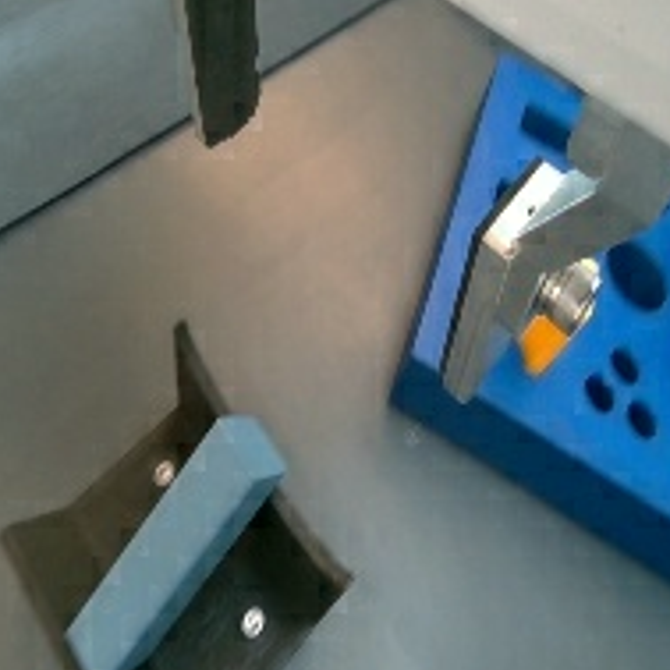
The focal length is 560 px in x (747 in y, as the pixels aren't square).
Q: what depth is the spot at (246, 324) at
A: I'd estimate 13.9 inches.
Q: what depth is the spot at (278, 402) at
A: I'd estimate 13.3 inches.
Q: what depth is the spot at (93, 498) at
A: I'd estimate 11.3 inches.
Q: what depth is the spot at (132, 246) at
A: I'd estimate 14.1 inches.
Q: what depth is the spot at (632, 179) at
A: I'd estimate 3.3 inches.
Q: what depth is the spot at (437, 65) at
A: I'd estimate 19.4 inches.
